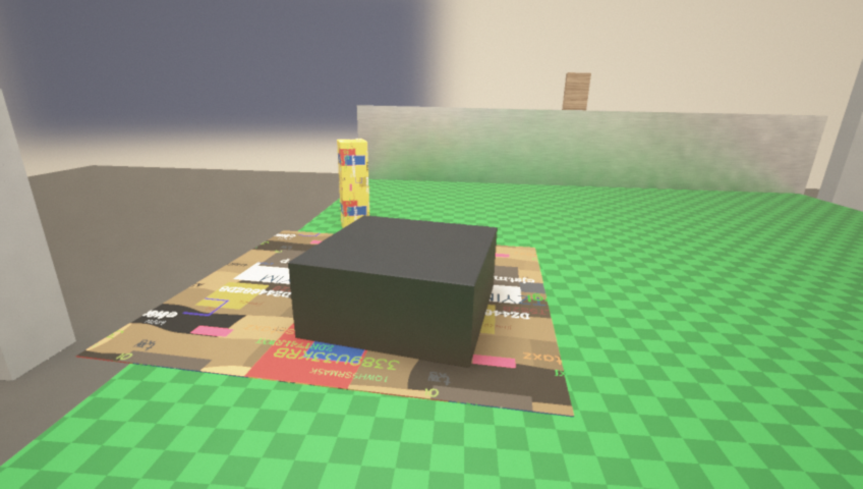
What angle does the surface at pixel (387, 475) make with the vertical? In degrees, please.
90 deg
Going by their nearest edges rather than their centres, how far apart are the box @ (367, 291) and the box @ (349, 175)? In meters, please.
0.182 meters
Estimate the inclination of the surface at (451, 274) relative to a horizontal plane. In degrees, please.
0 deg
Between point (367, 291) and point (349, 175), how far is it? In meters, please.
0.366 meters
